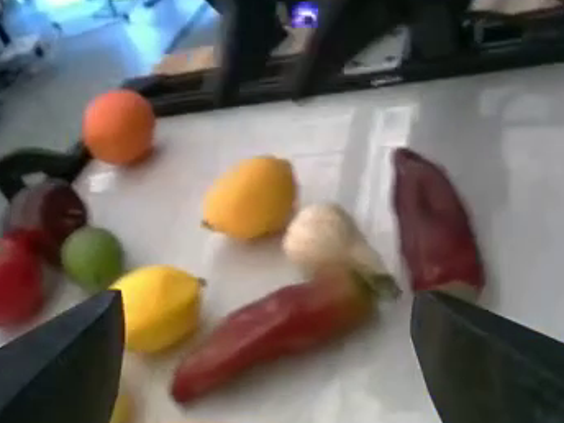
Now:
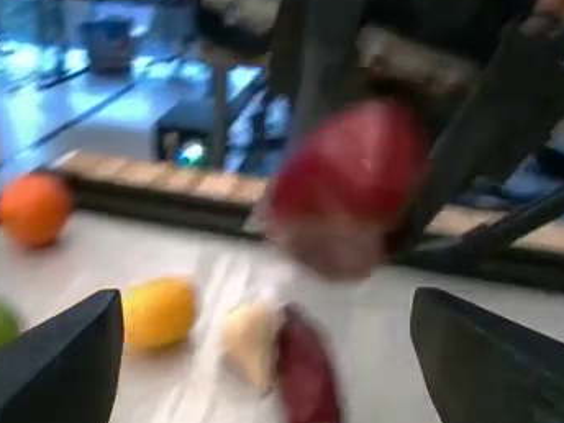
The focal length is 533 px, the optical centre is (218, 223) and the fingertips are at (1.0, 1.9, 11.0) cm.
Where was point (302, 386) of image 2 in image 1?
[424, 242]
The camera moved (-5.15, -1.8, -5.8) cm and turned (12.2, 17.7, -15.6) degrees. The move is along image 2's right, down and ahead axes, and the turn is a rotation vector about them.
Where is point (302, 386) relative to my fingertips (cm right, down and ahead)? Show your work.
Same point in image 1: (424, 242)
Lens distortion: small
Without the rotation = (424, 242) rotated by (-12.2, -17.7, 15.6) degrees = (228, 385)
Disparity in x = 228 − 302 = -74 px
Pixels from centre = 228 − 218 = 10 px
Depth = (focal length × move right − pixels from centre × move ahead) ÷ disparity = (533 × (-5.15) − 10 × (-5.8)) ÷ (-74) = (-2744.95 − (-58)) ÷ (-74) = -2686.95 ÷ (-74) = 36.3 cm
Right of the camera = (x − centre x) × depth ÷ focal length = (302 − 218) × 36.3 ÷ 533 = 5.7 cm
Down from the camera = (y − centre y) × depth ÷ focal length = (386 − 223) × 36.3 ÷ 533 = 11.1 cm
From the fingertips = (right, down, depth) − fingertips = (5.7, 11.1, 36.3) − (1.0, 1.9, 11.0) = (4.7, 9.2, 25.3) cm
If I closed now, would that point be between the fingertips? no
